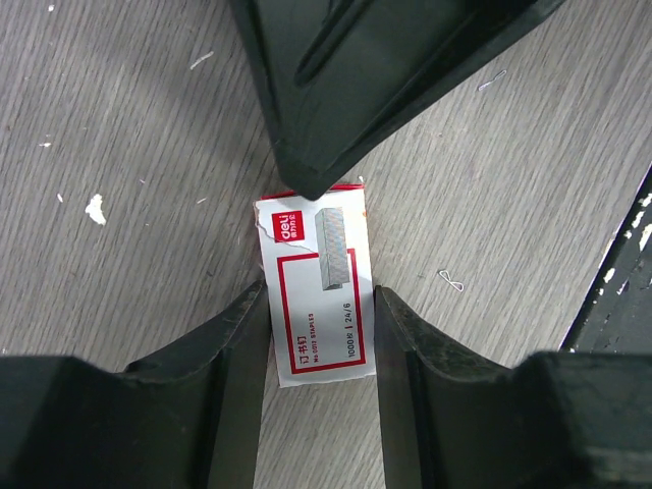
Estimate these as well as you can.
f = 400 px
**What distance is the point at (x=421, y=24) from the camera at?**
79 mm

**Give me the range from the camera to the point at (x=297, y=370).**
141 mm

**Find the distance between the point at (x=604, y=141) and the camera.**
157 mm

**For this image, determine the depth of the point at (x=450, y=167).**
152 mm

